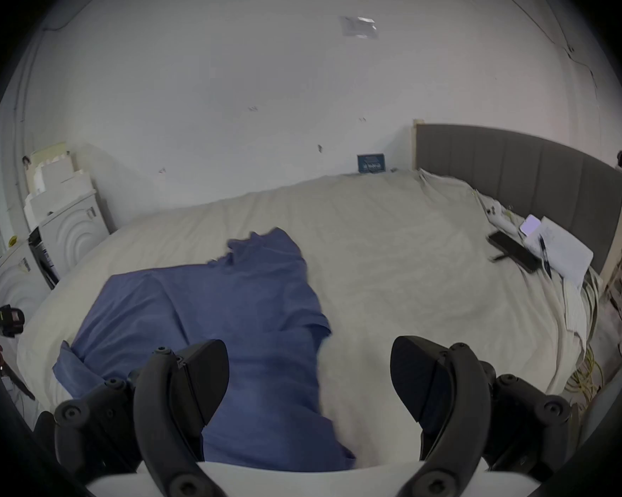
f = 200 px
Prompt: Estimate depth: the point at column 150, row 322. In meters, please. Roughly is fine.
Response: Approximately 0.28 m.

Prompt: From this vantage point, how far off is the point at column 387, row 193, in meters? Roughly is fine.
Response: Approximately 0.71 m.

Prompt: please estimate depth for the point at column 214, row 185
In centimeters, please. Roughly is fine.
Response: Approximately 107 cm.

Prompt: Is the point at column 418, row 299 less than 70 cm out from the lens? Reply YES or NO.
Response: YES.

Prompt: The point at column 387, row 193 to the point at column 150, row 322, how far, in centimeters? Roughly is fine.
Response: Approximately 81 cm.

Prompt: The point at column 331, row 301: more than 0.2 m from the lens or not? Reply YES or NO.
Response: YES.

